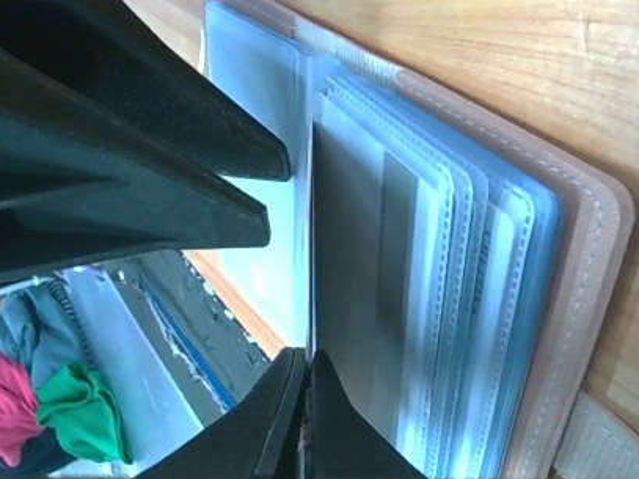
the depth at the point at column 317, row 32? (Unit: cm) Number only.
16.3

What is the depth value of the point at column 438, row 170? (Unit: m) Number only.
0.115

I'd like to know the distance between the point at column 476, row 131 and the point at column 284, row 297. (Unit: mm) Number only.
122

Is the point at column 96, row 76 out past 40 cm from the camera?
nope

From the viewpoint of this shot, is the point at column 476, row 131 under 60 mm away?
nope

